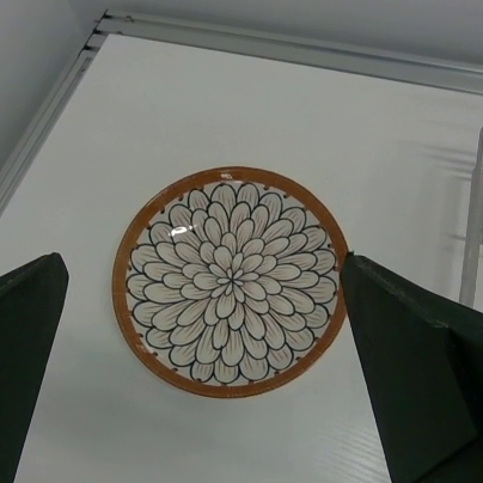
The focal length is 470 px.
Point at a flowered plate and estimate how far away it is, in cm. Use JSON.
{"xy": [230, 304], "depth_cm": 41.3}
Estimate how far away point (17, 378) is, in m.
0.12
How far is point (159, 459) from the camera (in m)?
0.37
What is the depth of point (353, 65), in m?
0.53
